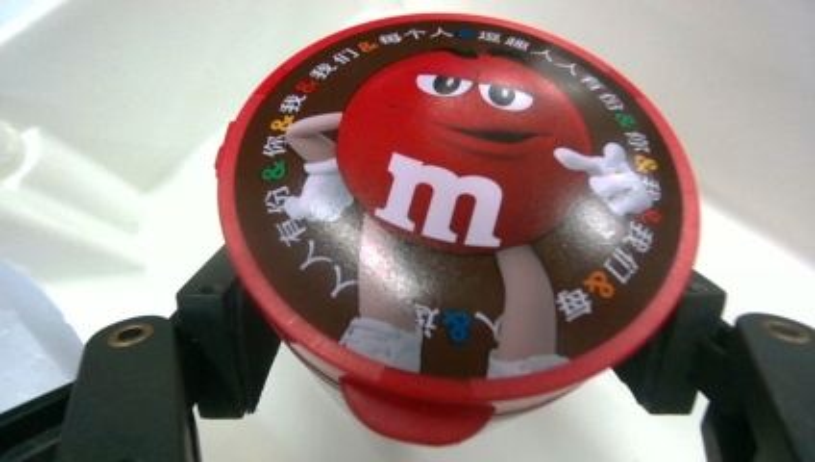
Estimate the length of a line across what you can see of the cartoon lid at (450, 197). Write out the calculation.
Physical span: about 8.1 cm
Edges: (220, 197), (694, 197)
Span in pixels = 694 - 220 = 474 px
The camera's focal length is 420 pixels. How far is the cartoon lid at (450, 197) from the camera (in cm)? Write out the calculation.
Distance = focal length * physical span / span in pixels = 420 * 8.1 / 474 = 7.2 cm
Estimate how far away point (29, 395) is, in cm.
16.3
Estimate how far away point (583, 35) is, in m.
0.157
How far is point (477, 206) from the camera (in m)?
0.069
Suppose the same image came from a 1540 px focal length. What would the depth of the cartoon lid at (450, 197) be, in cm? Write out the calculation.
Distance = focal length * physical span / span in pixels = 1540 * 8.1 / 474 = 26.3 cm
